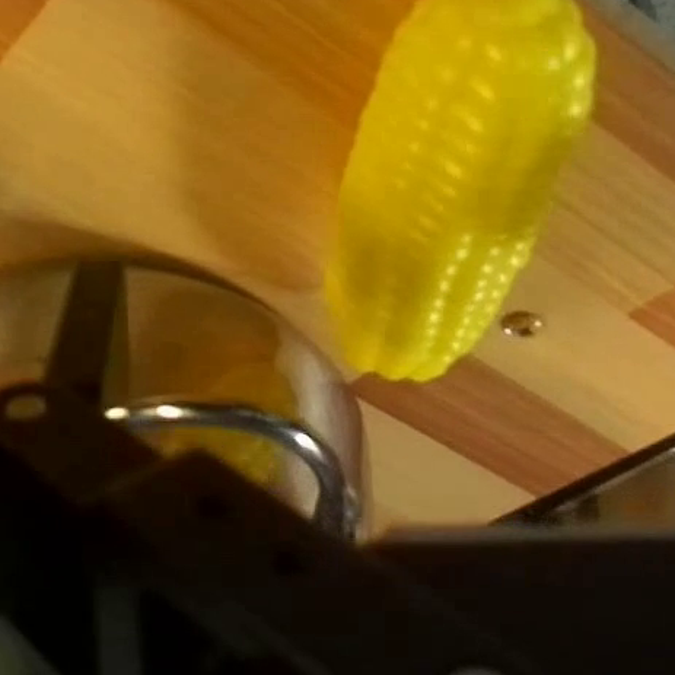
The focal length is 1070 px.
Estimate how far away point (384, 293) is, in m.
0.178
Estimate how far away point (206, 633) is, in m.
0.082
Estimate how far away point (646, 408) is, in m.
0.241
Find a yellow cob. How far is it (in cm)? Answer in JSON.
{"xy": [481, 101], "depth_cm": 14.8}
